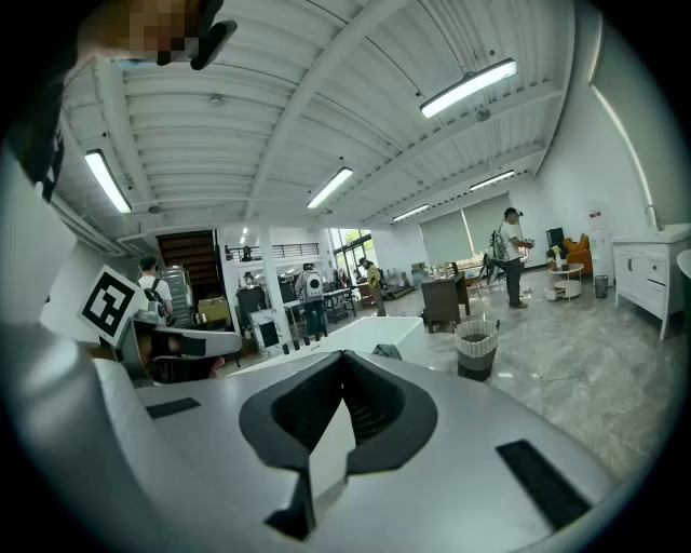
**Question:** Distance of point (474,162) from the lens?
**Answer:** Its depth is about 269.8 cm.

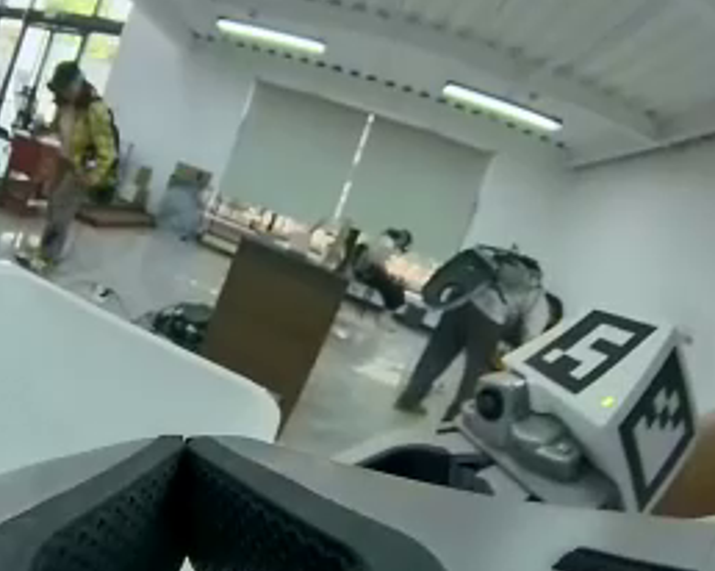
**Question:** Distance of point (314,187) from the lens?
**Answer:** Its depth is about 516.2 cm.

